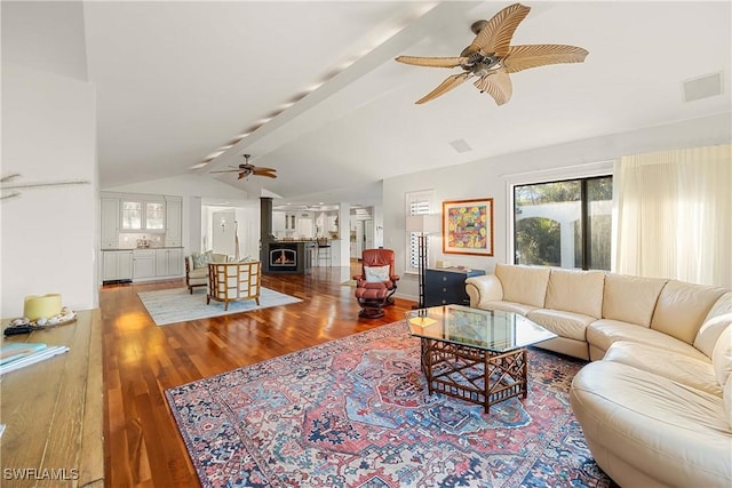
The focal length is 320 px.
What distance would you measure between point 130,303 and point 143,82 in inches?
184

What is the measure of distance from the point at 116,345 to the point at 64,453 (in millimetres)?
3520

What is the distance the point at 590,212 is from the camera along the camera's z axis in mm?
4043

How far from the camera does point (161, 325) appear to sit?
433 cm

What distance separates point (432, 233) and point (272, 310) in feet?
9.73

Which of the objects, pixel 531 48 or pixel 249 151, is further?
pixel 249 151

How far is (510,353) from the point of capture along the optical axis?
238cm

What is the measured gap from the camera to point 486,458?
178 cm

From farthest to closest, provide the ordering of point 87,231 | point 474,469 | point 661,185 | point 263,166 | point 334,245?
point 334,245 > point 263,166 > point 661,185 > point 87,231 > point 474,469

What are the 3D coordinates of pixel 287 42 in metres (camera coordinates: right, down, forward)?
(-0.54, -1.39, 2.18)

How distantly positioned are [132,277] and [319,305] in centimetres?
553

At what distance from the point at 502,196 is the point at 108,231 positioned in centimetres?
869

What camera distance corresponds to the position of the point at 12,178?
1.92 metres

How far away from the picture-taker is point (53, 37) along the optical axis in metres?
1.77

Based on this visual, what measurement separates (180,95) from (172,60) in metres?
0.72

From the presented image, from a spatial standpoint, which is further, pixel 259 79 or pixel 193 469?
pixel 259 79

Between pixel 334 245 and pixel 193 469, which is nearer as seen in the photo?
pixel 193 469

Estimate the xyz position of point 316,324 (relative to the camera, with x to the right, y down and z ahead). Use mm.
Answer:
(-698, 1123, 4422)

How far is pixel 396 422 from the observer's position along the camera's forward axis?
2.12 meters

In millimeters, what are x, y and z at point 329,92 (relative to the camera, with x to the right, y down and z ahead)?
(-342, -1445, 2994)

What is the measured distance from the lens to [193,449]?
1.85 metres

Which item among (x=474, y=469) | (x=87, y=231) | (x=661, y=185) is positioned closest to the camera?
(x=474, y=469)

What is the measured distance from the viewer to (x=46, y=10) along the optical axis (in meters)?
1.60
